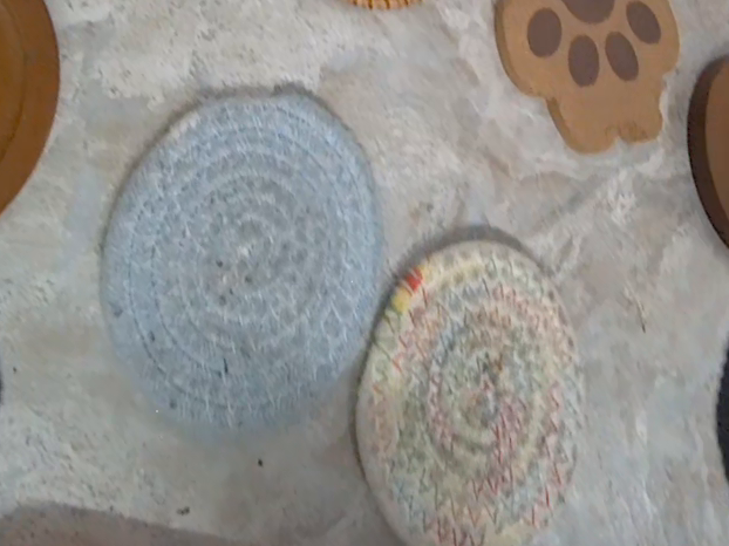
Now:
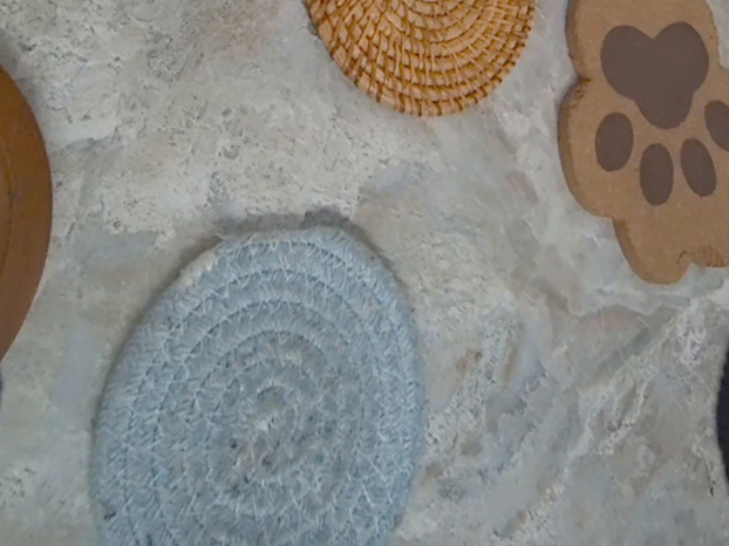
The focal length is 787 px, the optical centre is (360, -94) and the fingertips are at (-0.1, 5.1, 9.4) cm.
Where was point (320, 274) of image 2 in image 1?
[288, 133]
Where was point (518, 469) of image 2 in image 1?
[469, 299]
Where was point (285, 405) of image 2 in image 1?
[262, 236]
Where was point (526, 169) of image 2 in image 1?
[467, 56]
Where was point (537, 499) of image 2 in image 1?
[486, 324]
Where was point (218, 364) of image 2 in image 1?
[204, 201]
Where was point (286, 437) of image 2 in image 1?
[264, 261]
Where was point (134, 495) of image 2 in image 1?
[137, 300]
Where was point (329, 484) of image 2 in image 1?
[303, 300]
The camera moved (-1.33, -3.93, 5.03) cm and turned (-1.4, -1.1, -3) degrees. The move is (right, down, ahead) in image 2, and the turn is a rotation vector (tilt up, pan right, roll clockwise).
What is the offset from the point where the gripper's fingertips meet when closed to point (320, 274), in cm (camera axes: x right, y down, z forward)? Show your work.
Same point in image 1: (288, 133)
Lens distortion: small
Corrected for the turn = (288, 133) rotated by (1.4, 1.1, 3) degrees = (292, 108)
Disparity in y = 108 - 274 = -166 px
Pixels from centre = 108 - (-94) = 202 px
Depth = (focal length · move down - pixels from centre · move ahead) / disparity = (787 · (-3.93) - 202 · 5.03) / (-166) = (-3092.91 - 1016.06) / (-166) = -4108.97 / (-166) = 24.8 cm
Right of the camera ≈ -1.2 cm
Down from the camera ≈ 10.8 cm
From the fingertips = (right, down, depth) - fingertips = (-1.2, 10.8, 24.8) - (-0.1, 5.1, 9.4) = (-1.1, 5.7, 15.4) cm
Is that point where the fingertips would close? no
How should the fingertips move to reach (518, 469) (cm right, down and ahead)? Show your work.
Same point in image 1: (469, 299)
Lens distortion: small
Corrected for the turn = (469, 299) rotated by (1.4, 1.1, 3) degrees = (463, 282)
Disparity in y = 282 - 469 = -187 px
Pixels from centre = 282 - (-94) = 376 px
Depth = (focal length · move down - pixels from centre · move ahead) / disparity = (787 · (-3.93) - 376 · 5.03) / (-187) = (-3092.91 - 1891.28) / (-187) = -4984.19 / (-187) = 26.7 cm
Right of the camera ≈ 5.4 cm
Down from the camera ≈ 17.8 cm
From the fingertips = (right, down, depth) - fingertips = (5.4, 17.8, 26.7) - (-0.1, 5.1, 9.4) = (5.5, 12.7, 17.3) cm
Is that point where the fingertips would close? no
